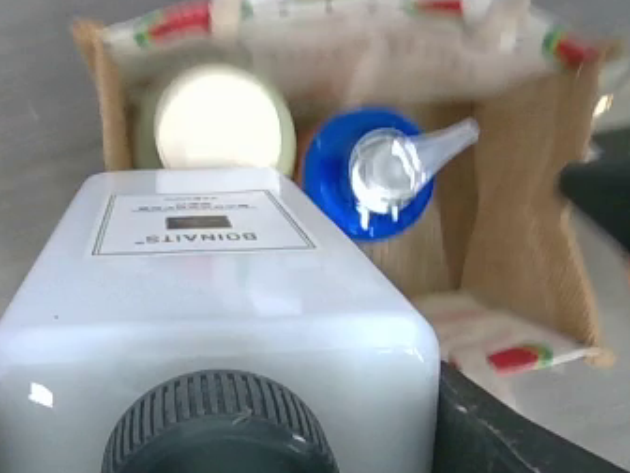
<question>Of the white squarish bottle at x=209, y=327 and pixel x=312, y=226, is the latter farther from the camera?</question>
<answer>yes</answer>
